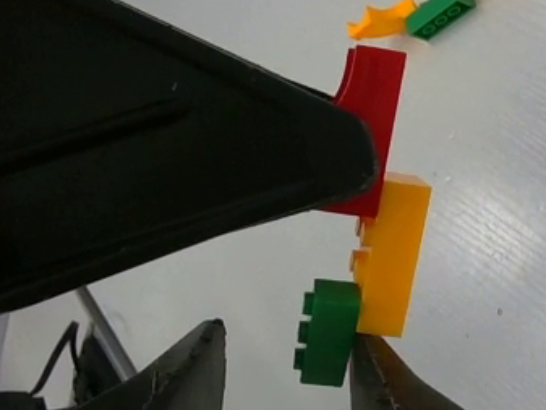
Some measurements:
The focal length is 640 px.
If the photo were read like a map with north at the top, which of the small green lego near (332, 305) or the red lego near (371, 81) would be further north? the red lego
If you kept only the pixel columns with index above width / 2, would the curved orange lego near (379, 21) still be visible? yes
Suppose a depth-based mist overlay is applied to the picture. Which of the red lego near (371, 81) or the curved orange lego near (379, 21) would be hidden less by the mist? the red lego
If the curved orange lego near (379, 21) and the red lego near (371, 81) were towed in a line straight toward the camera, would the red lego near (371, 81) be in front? yes
